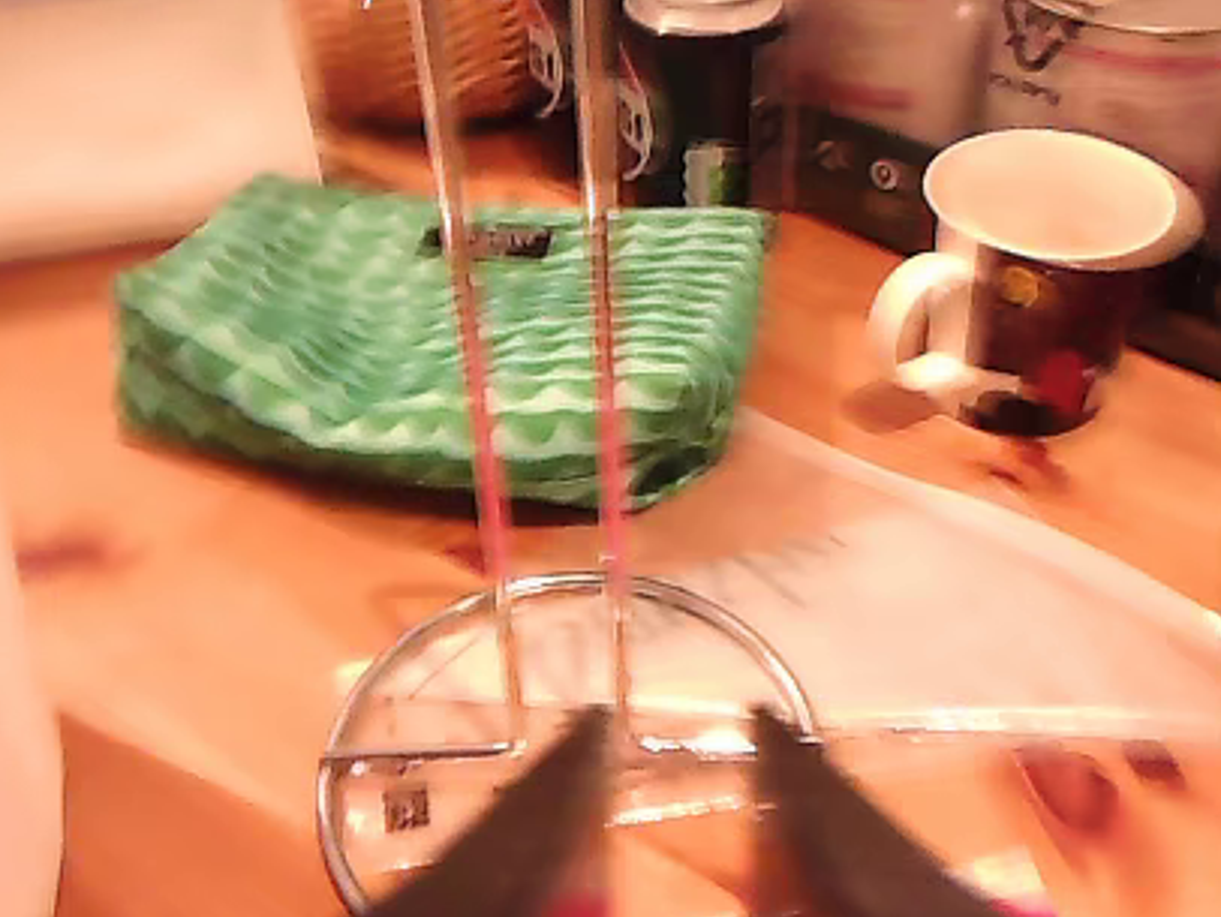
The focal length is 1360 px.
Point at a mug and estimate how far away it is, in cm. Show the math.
Pixel: (1002, 326)
Opposite edges: (948, 407), (1098, 139)
Size in pixels = √((1098 − 948)² + (407 − 139)²) = 307 px
Real size ≈ 10.6 cm
Distance from the camera = focal length × real size ÷ size in pixels = 1360 × 10.6 ÷ 307 = 47.0 cm
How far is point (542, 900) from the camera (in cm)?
9.2
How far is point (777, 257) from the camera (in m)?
0.56
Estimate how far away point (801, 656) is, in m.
0.40
